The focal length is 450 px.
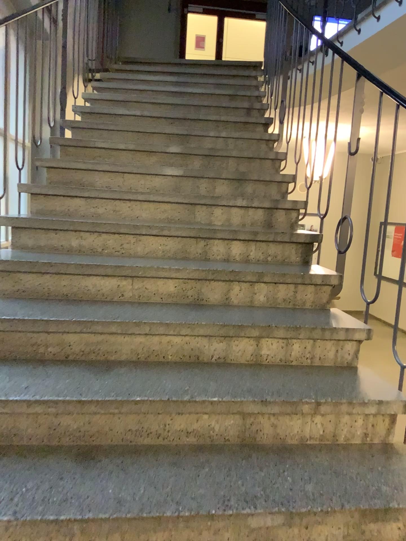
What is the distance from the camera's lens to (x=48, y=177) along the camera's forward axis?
2.75 meters

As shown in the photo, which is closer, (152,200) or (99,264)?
(99,264)

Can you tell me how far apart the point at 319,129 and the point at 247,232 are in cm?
78

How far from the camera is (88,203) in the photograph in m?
2.55

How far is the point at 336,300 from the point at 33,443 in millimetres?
1383

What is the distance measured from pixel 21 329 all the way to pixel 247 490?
967 millimetres

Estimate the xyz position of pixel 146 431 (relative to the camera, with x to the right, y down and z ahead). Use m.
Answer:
(-0.18, 0.53, 1.44)

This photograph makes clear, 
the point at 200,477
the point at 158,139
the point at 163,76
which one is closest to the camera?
the point at 200,477

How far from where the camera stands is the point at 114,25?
187 inches

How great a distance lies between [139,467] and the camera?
4.27 ft

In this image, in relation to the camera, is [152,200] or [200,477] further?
[152,200]

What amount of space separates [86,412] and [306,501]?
0.69 metres

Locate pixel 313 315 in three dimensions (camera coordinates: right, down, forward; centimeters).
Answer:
(48, 22, 194)

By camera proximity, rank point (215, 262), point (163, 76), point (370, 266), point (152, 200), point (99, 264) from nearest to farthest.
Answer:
1. point (370, 266)
2. point (99, 264)
3. point (215, 262)
4. point (152, 200)
5. point (163, 76)

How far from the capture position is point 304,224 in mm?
2520

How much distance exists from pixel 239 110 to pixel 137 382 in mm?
2994

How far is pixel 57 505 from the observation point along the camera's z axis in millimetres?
1132

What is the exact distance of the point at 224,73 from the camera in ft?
15.7

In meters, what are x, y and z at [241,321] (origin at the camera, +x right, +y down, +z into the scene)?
(0.16, 0.23, 1.81)

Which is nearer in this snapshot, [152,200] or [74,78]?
[152,200]

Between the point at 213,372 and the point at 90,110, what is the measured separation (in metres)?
2.76

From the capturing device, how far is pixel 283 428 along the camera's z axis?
4.86 feet

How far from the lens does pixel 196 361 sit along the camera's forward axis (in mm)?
1744
